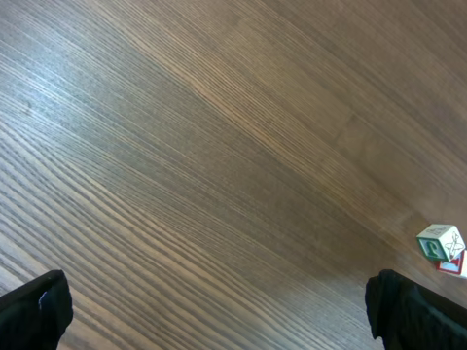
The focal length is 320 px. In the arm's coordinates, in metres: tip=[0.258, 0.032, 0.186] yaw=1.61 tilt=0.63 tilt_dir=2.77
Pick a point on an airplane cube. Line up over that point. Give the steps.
Airplane cube: pixel (440, 239)
Spot straight below the gripper: (160, 236)
Offset right in the picture ≈ 0.300 m
Offset up in the picture ≈ -0.006 m
Picture right, in the arm's axes = (cos(yaw), sin(yaw)) = (cos(1.61), sin(1.61)) = (-0.039, 0.999)
Picture up, in the arm's axes = (-sin(yaw), cos(yaw)) = (-0.999, -0.039)
Move = offset right * picture right + offset up * picture up = 0.300 * (-0.039, 0.999) + (-0.006) * (-0.999, -0.039) = (-0.006, 0.300) m
New position = tip + move = (0.258, 0.032) + (-0.006, 0.300) = (0.252, 0.332) m
Length of the move = sqrt((-0.006)^2 + 0.300^2) = 0.300 m
Lined up already (within 0.02 m)? 0.300 >= 0.02, so no
